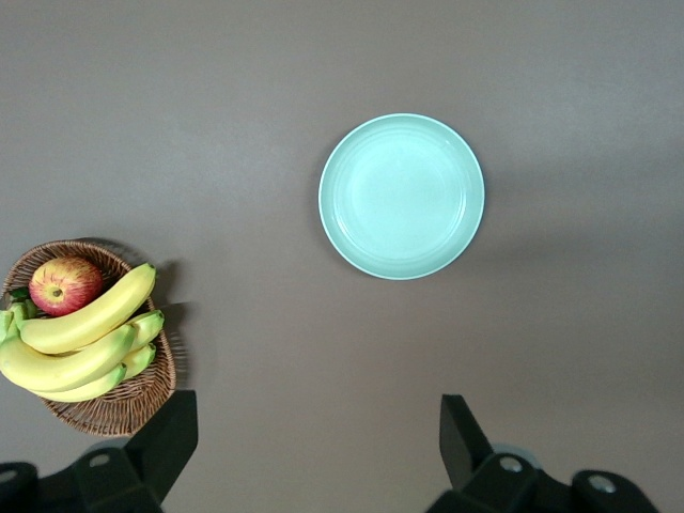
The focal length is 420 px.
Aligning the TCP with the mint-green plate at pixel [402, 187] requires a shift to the right.
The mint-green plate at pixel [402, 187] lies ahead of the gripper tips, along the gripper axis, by 0.36 metres.
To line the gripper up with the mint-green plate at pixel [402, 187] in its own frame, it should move 0.08 metres to the right and 0.12 metres up.
